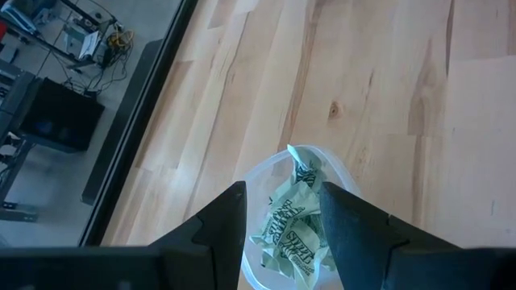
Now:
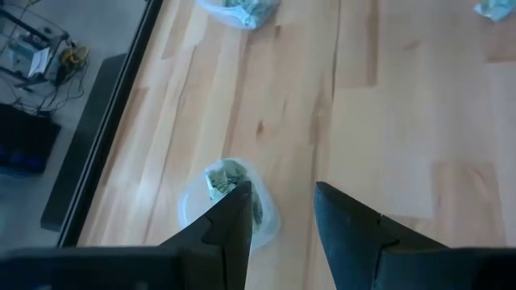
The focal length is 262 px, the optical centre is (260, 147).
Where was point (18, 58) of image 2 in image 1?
[72, 41]
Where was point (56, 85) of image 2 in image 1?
[103, 68]
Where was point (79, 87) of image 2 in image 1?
[122, 70]
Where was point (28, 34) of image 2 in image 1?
[81, 18]
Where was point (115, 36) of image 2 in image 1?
[159, 21]
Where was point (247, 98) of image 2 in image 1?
[315, 71]
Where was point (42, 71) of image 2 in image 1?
[91, 53]
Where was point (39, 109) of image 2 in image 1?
[87, 89]
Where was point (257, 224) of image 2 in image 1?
hidden
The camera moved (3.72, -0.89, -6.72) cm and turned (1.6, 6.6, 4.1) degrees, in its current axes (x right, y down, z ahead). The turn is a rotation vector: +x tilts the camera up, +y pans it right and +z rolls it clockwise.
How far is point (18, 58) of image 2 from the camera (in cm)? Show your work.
Match in image 1: (72, 41)
Lens distortion: small
Without the rotation = (72, 41) rotated by (-1.6, -6.6, -4.1) degrees = (17, 55)
Parallax in y = 55 - 58 = -3 px, too small to triangulate
Estimated depth ≈ 263.7 cm
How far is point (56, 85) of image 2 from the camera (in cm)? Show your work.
Match in image 1: (103, 68)
Lens distortion: small
Without the rotation = (103, 68) rotated by (-1.6, -6.6, -4.1) degrees = (55, 83)
Parallax in y = 83 - 85 = -2 px, too small to triangulate
Estimated depth ≈ 253.1 cm
